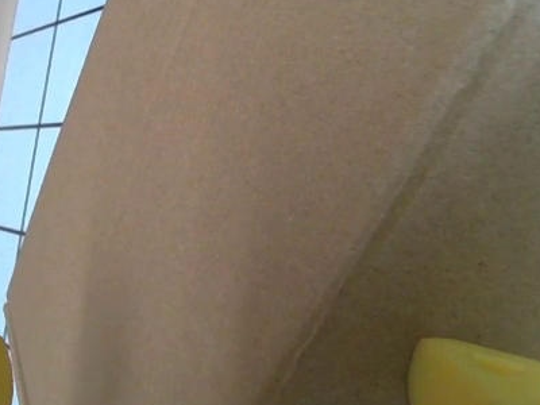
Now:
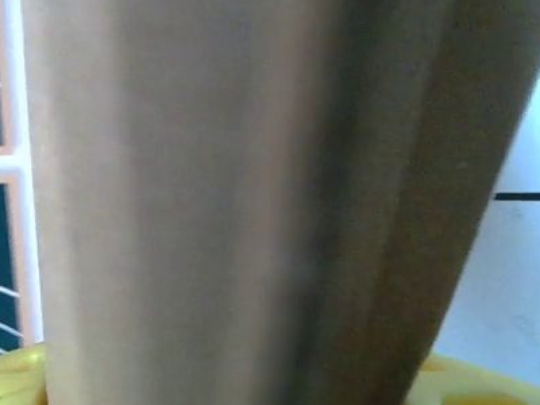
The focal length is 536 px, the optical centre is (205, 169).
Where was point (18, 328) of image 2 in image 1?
out of view
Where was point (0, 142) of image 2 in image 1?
out of view
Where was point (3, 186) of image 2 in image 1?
out of view
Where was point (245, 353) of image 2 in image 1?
out of view
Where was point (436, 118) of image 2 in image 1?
out of view
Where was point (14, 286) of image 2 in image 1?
out of view
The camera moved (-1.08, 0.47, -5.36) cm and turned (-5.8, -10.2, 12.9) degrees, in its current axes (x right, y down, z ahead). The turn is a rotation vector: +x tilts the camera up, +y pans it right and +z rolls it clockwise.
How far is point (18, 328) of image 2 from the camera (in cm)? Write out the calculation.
In image 1: out of view, so can't triangulate
Depth ≈ 61.9 cm
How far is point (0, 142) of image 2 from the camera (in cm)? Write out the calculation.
In image 1: out of view, so can't triangulate
Depth ≈ 61.6 cm
